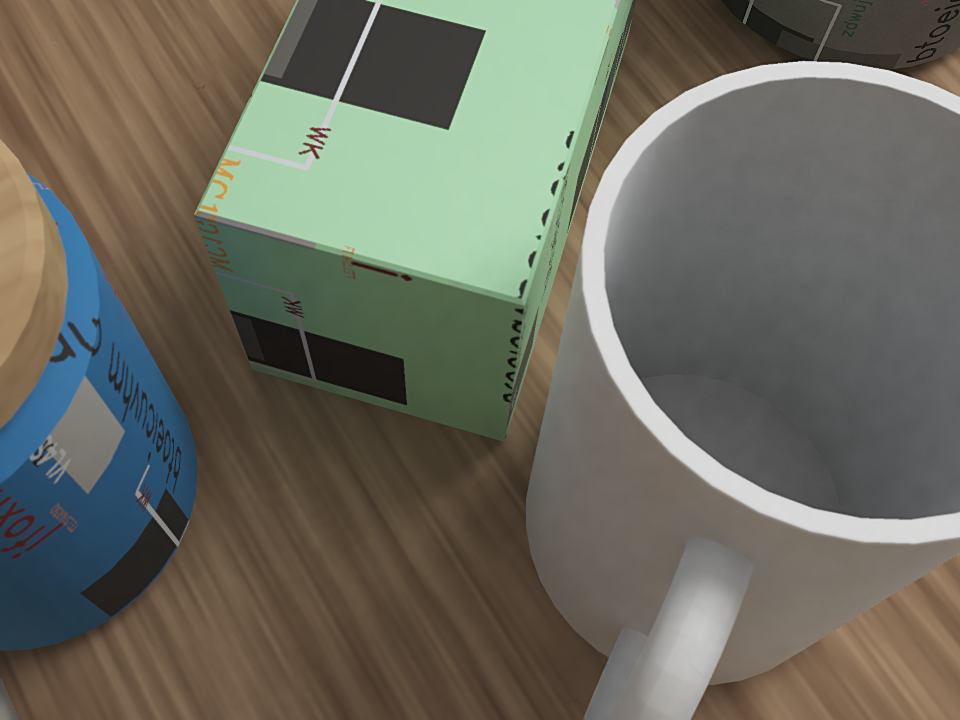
Input: please estimate depth for the surface at (x=787, y=466)
(Unit: m) A rough figure will do.
Output: Roughly 0.26 meters
Input: The surface at (x=421, y=181) further away than the surface at (x=237, y=598)? Return a boolean.
Output: False
Input: Depth reading at the surface at (x=287, y=56)? (Unit: m) A rough figure will do.
Output: Roughly 0.22 meters
Input: Can you tell how far the surface at (x=809, y=510) is from the camera? (Unit: m) A rough figure will do.
Output: Roughly 0.14 meters
Input: Depth of the surface at (x=553, y=63) from the viewer? (Unit: m) A rough figure will do.
Output: Roughly 0.22 meters
Input: The surface at (x=940, y=447) is how far from the camera? (Unit: m) A rough figure will do.
Output: Roughly 0.20 meters
